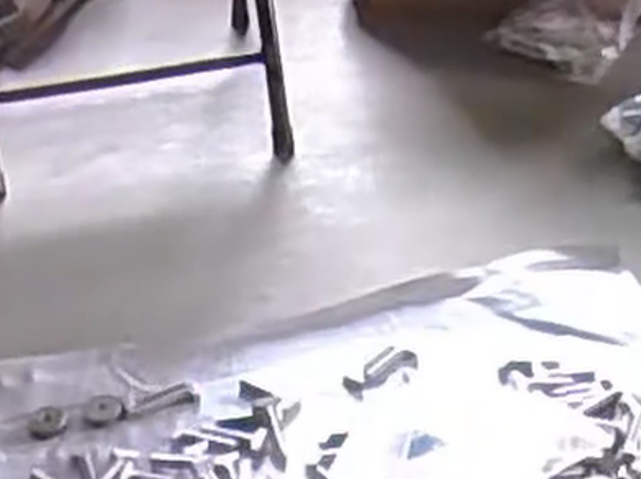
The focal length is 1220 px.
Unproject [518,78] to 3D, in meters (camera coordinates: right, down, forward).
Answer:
(0.229, -0.187, 1.412)

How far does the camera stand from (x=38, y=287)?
116.5 centimetres

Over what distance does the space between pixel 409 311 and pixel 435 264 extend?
7.2cm

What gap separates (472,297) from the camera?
1083mm

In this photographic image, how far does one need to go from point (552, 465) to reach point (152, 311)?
41.7 cm

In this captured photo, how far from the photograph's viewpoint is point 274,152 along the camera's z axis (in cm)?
130.6

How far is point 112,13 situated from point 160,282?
1.715 ft

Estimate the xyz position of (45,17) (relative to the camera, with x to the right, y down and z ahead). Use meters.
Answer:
(-0.344, -0.278, 1.529)

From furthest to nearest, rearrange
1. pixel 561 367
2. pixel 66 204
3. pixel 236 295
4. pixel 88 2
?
1. pixel 88 2
2. pixel 66 204
3. pixel 236 295
4. pixel 561 367

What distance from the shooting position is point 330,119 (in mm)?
1342

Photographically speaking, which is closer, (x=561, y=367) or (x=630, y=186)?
(x=561, y=367)

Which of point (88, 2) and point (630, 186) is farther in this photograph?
point (88, 2)

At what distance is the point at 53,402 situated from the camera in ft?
3.325

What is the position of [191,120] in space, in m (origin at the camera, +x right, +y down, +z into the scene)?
(-0.143, -0.132, 1.359)

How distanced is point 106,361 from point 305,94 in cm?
46.8

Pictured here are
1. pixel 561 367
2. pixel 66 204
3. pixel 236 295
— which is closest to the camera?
pixel 561 367

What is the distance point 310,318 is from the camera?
1092 millimetres

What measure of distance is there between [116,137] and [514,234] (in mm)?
467

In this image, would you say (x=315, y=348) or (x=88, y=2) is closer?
(x=315, y=348)

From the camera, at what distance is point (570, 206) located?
119.4 centimetres

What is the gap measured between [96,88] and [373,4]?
1.206 feet

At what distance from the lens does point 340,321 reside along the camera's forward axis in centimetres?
108.2

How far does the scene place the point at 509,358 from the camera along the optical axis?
1024 mm
